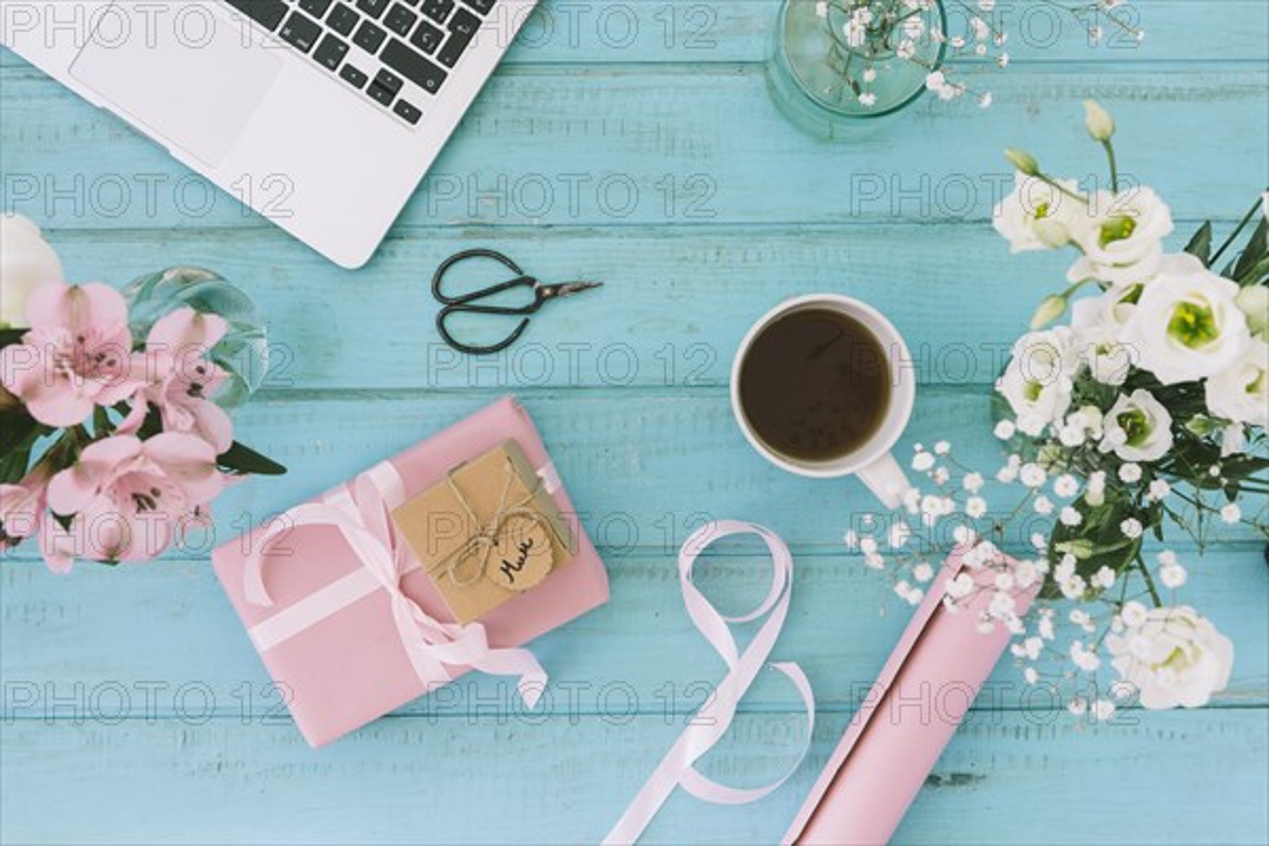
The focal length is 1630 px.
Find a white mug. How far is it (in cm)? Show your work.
Location: (887, 430)
Edges: (802, 297), (889, 506)
Size in the image = √((889 − 802)² + (506 − 297)²) = 226 px
Physical size ≈ 11.0 cm
Distance from the camera = focal length × physical size / size in the image = 1630 × 11.0 / 226 = 79.3 cm
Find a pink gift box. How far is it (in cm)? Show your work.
Location: (373, 605)
Edges: (254, 644), (576, 512)
Size in the image = √((576 − 254)² + (644 − 512)²) = 348 px
Physical size ≈ 17.7 cm
Distance from the camera = focal length × physical size / size in the image = 1630 × 17.7 / 348 = 82.9 cm
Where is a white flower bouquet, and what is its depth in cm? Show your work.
Location: (1111, 445)
Edges: (1069, 707), (1111, 119)
Size in the image = √((1111 − 1069)² + (707 − 119)²) = 589 px
Physical size ≈ 24.9 cm
Distance from the camera = focal length × physical size / size in the image = 1630 × 24.9 / 589 = 68.9 cm
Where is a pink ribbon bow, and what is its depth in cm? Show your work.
Location: (385, 576)
Edges: (278, 519), (540, 694)
Size in the image = √((540 − 278)² + (694 − 519)²) = 315 px
Physical size ≈ 15.9 cm
Distance from the camera = focal length × physical size / size in the image = 1630 × 15.9 / 315 = 82.3 cm
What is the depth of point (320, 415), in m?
0.845
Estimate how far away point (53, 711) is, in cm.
85.0
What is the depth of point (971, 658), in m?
0.805
